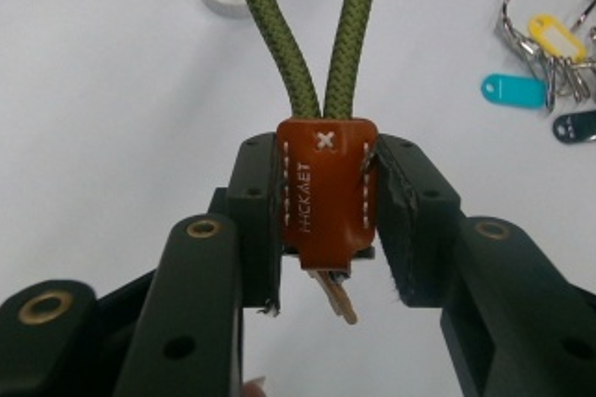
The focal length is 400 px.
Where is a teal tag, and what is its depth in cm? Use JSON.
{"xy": [507, 89], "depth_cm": 28.3}
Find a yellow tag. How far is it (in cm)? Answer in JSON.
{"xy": [550, 34], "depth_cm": 29.4}
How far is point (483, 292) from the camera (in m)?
0.064
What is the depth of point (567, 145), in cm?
28.1
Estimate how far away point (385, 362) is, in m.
0.247
